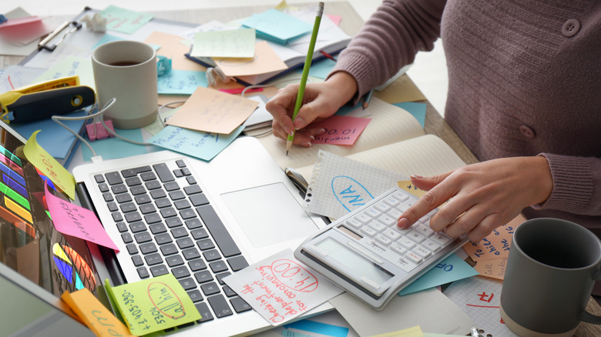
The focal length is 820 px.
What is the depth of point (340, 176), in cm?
90.3
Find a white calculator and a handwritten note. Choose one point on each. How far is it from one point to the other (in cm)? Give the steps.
White calculator: at (377, 248), depth ≈ 79.2 cm
Handwritten note: at (280, 288), depth ≈ 76.6 cm
Gap across the image ≈ 9.9 cm
Depth gap = 79.2 - 76.6 = 2.6 cm
Straight-line distance = sqrt(gap across the image^2 + depth gap^2) = sqrt(9.9^2 + 2.6^2) = 10.2 cm
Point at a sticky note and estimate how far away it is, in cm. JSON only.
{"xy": [153, 304], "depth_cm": 73.5}
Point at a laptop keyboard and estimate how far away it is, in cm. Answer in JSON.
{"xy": [176, 234], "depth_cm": 81.6}
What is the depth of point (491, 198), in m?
0.828
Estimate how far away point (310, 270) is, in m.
0.786
